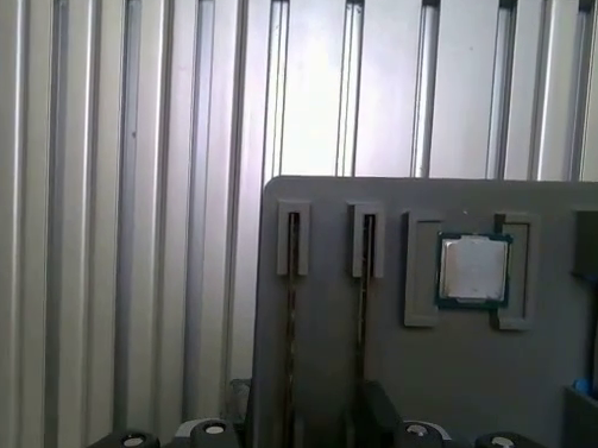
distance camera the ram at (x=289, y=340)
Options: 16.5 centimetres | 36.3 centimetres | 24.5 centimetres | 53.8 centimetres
24.5 centimetres
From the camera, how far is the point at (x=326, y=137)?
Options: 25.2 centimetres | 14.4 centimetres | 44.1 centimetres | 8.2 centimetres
25.2 centimetres
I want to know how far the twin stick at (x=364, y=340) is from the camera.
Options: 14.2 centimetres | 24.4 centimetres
24.4 centimetres
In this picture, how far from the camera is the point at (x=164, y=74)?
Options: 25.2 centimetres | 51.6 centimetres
25.2 centimetres
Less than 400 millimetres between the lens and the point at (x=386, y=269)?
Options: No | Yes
Yes
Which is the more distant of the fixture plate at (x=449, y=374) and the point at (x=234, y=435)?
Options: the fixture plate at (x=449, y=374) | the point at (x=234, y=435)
the fixture plate at (x=449, y=374)
